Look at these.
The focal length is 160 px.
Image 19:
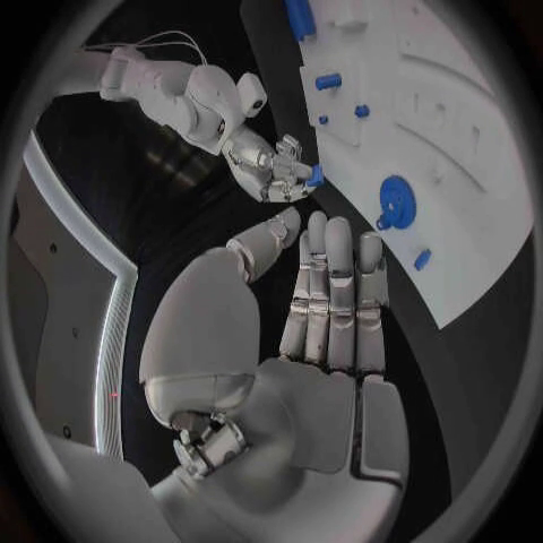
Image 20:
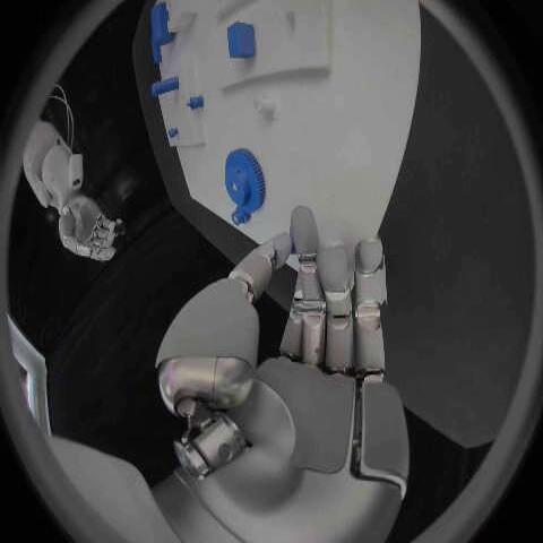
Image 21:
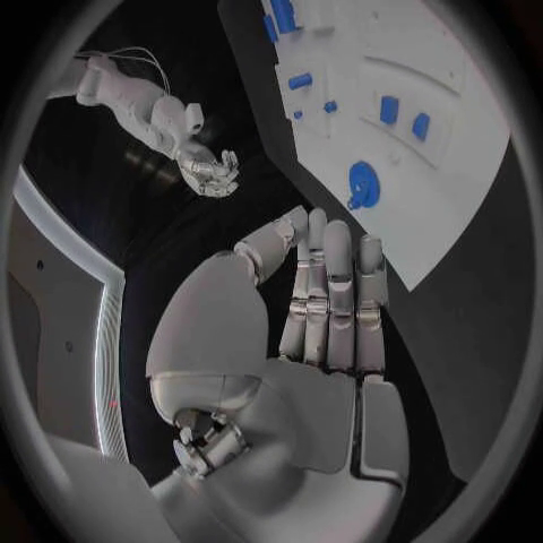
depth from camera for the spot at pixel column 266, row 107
~15.6 in
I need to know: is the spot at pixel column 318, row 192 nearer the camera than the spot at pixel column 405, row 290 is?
no
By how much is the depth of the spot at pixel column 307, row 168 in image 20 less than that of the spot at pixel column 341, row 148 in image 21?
3.8 in
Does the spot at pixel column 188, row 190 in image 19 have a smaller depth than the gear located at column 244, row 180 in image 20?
no
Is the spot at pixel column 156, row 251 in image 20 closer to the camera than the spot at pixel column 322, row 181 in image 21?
no
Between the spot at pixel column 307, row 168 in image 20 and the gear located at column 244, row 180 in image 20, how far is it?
~2.7 in
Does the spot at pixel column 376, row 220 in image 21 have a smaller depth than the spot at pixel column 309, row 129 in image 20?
no
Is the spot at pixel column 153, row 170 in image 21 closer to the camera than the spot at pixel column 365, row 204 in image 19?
no
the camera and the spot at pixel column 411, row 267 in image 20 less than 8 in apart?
yes
